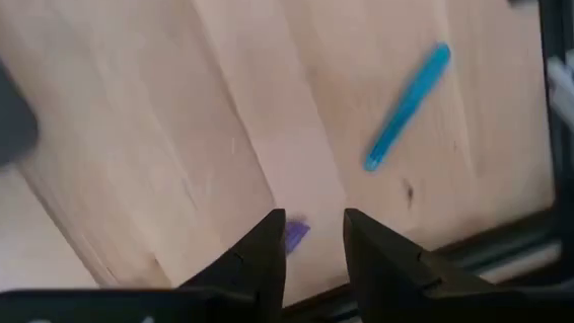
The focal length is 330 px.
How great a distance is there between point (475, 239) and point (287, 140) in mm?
164

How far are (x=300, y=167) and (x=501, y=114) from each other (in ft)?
0.471

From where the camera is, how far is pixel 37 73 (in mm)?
182

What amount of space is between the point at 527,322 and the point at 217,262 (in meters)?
0.053

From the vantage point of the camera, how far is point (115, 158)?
20.0 cm

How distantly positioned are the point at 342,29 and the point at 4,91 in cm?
19.5

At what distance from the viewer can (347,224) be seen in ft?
0.333

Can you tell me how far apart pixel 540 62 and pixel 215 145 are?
0.723 ft

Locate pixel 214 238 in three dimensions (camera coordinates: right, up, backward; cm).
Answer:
(-5.0, -5.3, -22.4)

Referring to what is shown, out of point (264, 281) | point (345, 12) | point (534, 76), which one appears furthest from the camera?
point (534, 76)

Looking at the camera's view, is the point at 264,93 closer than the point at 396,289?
No

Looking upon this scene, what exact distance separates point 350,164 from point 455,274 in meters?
0.159

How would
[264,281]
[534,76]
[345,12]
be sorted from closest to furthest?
1. [264,281]
2. [345,12]
3. [534,76]

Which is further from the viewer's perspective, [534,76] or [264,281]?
[534,76]

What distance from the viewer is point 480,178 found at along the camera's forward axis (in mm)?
237

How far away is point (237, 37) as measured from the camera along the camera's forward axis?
190mm

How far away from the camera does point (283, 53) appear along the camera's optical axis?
19.6 centimetres

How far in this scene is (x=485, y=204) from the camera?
0.798 feet

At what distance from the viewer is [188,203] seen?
0.703 ft

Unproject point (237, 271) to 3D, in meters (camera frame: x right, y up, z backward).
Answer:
(-0.010, -0.022, -0.064)

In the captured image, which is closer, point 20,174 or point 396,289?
point 396,289

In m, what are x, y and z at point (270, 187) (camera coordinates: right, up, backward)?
(-0.011, -0.018, -0.218)

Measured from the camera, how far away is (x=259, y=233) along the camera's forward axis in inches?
3.32
